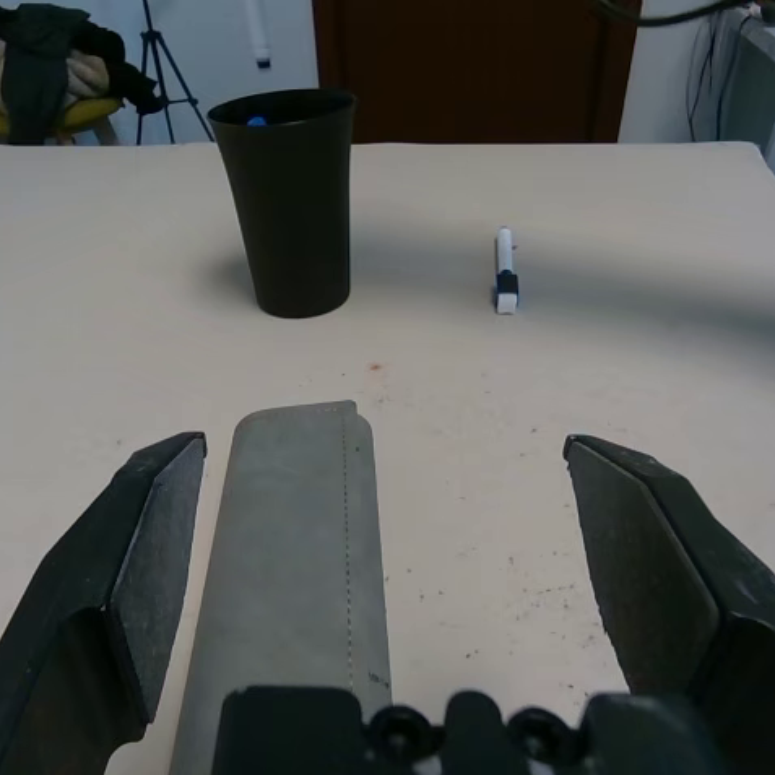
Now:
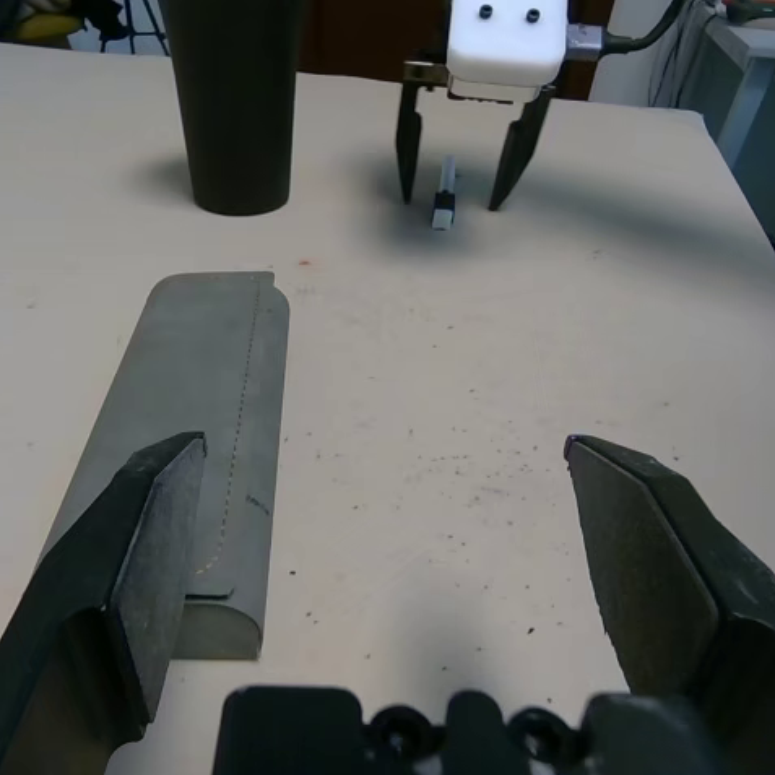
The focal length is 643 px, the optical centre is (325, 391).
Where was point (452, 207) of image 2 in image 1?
[516, 289]
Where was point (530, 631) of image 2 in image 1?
out of view
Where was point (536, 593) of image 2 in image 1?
hidden
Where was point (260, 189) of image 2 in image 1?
[323, 291]
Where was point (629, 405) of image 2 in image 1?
[735, 510]
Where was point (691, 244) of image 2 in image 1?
[770, 304]
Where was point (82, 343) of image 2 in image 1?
hidden
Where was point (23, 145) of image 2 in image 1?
[88, 258]
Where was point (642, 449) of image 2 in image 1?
hidden
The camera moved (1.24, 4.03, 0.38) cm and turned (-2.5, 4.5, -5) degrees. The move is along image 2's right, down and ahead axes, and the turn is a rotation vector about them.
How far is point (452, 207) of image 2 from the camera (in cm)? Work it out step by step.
Same point in image 1: (516, 289)
Lens distortion: small
Without the rotation = (516, 289) rotated by (2.5, -4.5, 5) degrees = (473, 277)
Disparity in y = 277 − 207 = 70 px
Pixels from centre = 277 − 391 = -114 px
Depth = (focal length × move down − pixels from centre × move ahead) ÷ disparity = (643 × 4.03 − (-114) × 0.38) ÷ 70 = (2591.29 − (-43.32)) ÷ 70 = 2634.61 ÷ 70 = 37.6 cm
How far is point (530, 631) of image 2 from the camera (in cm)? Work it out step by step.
Same point in image 1: out of view, so can't triangulate
Estimated depth ≈ 16.9 cm
